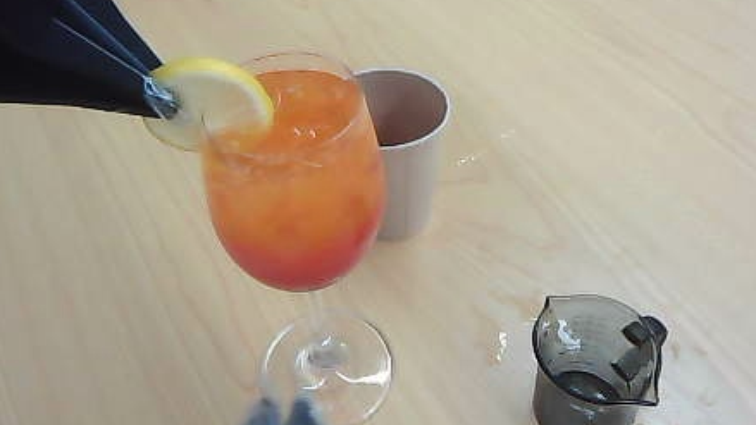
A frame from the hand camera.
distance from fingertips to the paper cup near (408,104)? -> About 40.7 centimeters
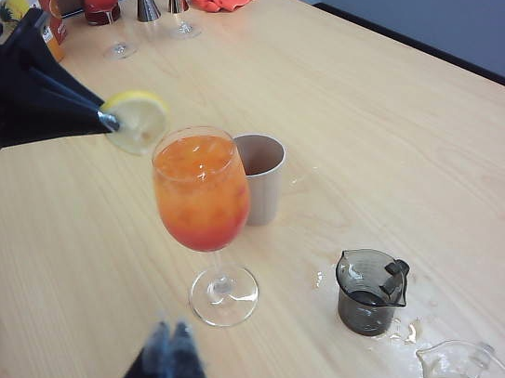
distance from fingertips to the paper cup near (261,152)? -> About 41.7 centimeters
